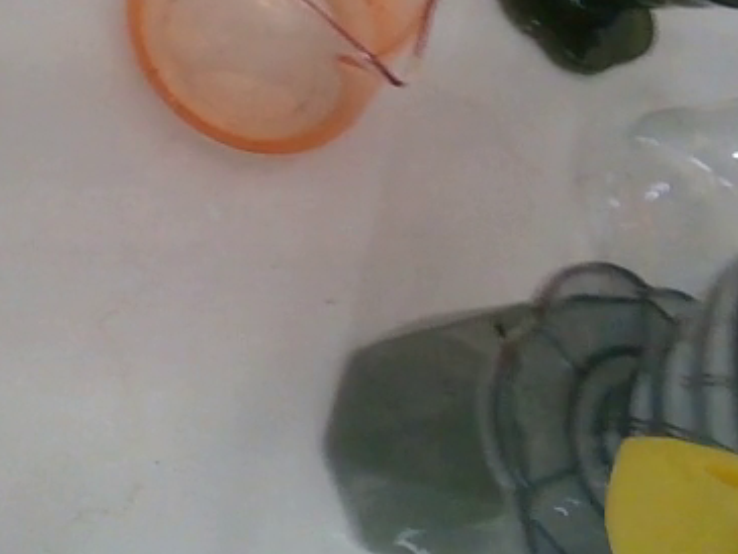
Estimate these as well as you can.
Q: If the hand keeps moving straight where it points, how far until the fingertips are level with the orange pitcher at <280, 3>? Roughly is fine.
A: 26 centimeters
